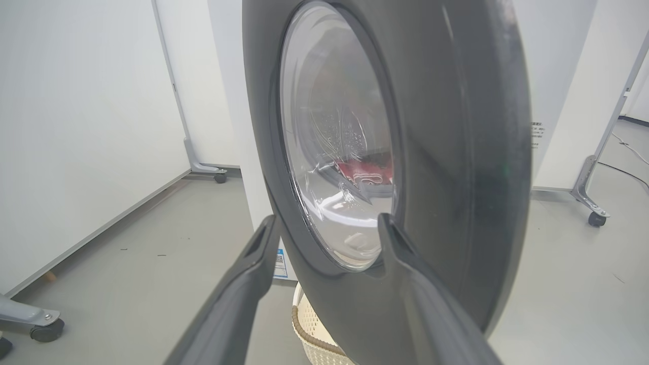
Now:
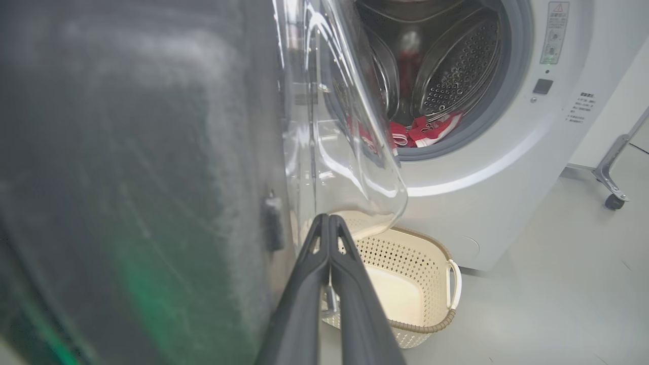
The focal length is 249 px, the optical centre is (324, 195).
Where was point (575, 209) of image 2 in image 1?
[561, 229]
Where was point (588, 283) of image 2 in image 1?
[585, 303]
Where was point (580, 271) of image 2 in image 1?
[576, 291]
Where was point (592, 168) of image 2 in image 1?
[568, 189]
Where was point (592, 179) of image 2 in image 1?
[572, 200]
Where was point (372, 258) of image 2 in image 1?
hidden
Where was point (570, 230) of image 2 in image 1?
[559, 251]
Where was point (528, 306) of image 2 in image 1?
[529, 333]
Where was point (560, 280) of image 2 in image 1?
[557, 302]
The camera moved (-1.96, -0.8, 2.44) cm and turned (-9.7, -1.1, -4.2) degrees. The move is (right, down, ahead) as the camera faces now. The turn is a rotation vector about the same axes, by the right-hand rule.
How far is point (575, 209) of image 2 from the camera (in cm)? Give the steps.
In image 1: (561, 229)
Lens distortion: too large to triangulate
Depth ≈ 88.9 cm
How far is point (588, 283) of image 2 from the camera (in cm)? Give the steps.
In image 1: (585, 303)
Lens distortion: too large to triangulate
Depth ≈ 63.6 cm
